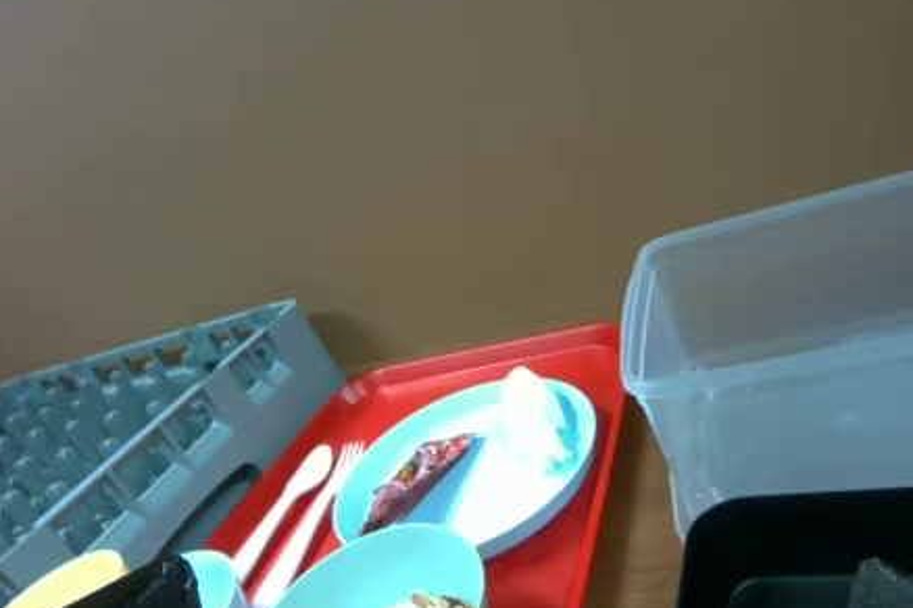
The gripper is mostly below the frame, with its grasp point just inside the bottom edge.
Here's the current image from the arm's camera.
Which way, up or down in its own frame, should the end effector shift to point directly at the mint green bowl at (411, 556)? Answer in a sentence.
In gripper coordinates, pointing straight at the mint green bowl at (411, 556) requires the gripper to move down.
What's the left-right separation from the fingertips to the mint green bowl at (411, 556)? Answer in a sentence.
The left/right displacement of the mint green bowl at (411, 556) relative to the tool tip is 2.4 inches to the left.
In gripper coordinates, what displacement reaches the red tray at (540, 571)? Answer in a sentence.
In the end effector's own frame, reaching the red tray at (540, 571) takes a move of 0.3 inches to the right, 7.4 inches down and 8.1 inches forward.
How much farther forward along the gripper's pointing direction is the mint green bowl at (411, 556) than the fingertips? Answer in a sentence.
The axial distance from the jaws to the mint green bowl at (411, 556) is 8.2 inches.
